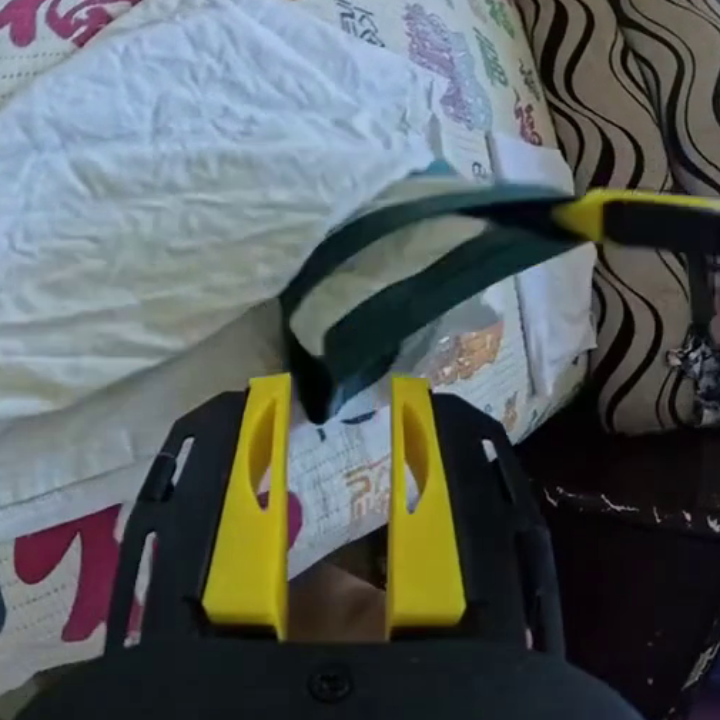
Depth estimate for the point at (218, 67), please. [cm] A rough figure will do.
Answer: 22 centimetres
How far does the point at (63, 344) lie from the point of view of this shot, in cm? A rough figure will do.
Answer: 17 centimetres
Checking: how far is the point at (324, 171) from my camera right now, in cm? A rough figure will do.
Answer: 28 centimetres
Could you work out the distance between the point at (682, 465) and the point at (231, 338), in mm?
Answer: 752 millimetres
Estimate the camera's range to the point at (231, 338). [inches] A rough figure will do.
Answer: 9 inches
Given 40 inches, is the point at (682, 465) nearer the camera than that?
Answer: yes
